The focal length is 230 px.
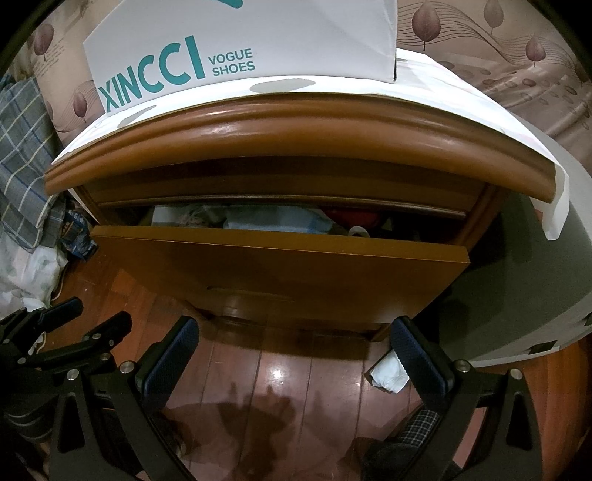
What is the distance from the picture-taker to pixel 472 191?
120mm

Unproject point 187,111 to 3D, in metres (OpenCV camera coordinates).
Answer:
(-0.053, -0.070, 0.088)

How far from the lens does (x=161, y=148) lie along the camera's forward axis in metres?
0.096

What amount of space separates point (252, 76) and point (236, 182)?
7.7cm

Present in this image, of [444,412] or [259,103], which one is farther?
[259,103]

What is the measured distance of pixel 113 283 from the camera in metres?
0.606

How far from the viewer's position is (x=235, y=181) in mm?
153

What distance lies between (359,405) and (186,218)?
0.447 meters

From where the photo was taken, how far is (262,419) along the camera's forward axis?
14.44 inches

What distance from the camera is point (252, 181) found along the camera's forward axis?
0.497 feet

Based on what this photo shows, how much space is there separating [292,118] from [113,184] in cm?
19.4

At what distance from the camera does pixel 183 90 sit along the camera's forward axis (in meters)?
0.111

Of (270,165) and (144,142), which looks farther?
(270,165)

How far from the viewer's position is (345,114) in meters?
0.079

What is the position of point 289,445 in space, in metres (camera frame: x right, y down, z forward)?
(-0.011, 0.386, 0.333)

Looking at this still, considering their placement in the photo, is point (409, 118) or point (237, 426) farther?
point (237, 426)

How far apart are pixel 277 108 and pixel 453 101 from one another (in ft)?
0.302

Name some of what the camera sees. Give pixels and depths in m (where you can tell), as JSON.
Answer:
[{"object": "crumpled white tissue", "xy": [389, 374], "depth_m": 0.378}, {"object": "white shoe box", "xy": [241, 48]}]
